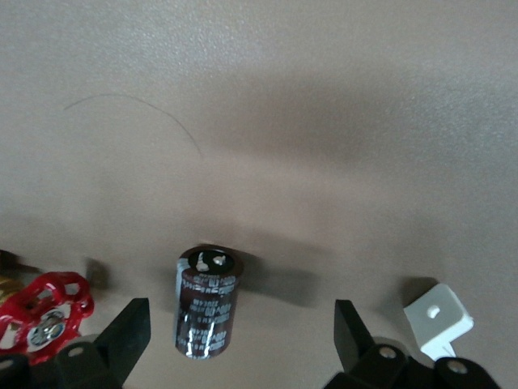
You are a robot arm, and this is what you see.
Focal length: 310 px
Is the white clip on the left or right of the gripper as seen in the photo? Right.
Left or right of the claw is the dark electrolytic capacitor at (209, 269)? Left.
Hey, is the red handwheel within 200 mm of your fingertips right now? Yes.
